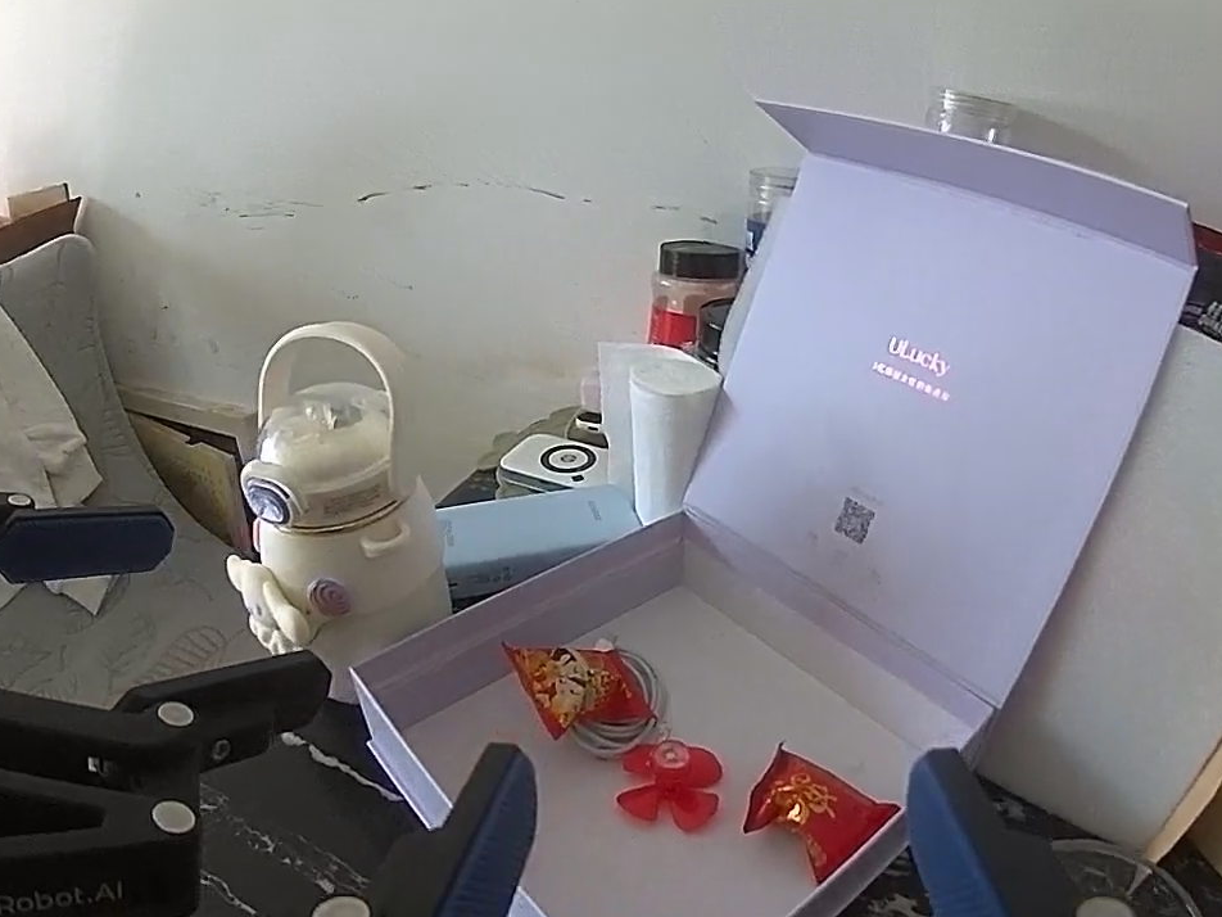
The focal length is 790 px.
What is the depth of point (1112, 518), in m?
0.319
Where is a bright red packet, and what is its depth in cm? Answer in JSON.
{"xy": [570, 686], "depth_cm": 36.8}
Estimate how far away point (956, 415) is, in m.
0.358
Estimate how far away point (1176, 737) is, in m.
0.325
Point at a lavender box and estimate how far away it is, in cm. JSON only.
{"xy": [955, 333], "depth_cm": 35.5}
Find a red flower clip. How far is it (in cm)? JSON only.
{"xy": [677, 773], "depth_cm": 35.4}
